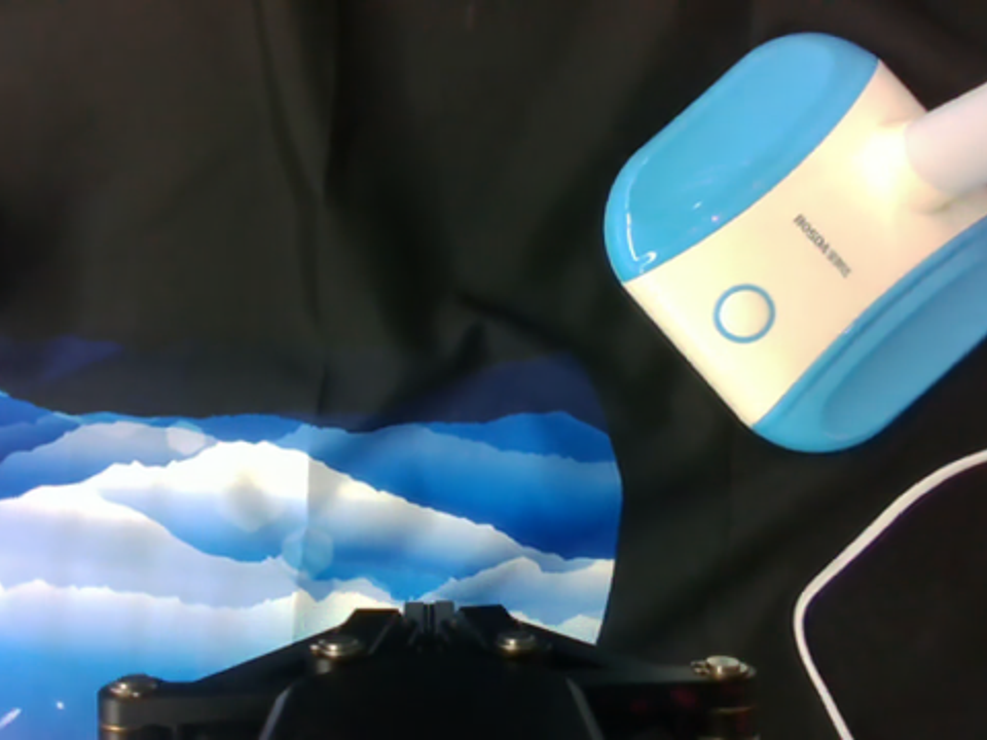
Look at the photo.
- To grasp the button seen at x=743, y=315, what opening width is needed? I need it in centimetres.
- 2.6 centimetres
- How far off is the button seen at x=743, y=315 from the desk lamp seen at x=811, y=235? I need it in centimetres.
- 4.6 centimetres
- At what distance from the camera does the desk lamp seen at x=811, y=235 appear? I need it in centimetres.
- 41.8 centimetres
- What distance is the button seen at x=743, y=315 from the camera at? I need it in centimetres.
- 42.2 centimetres
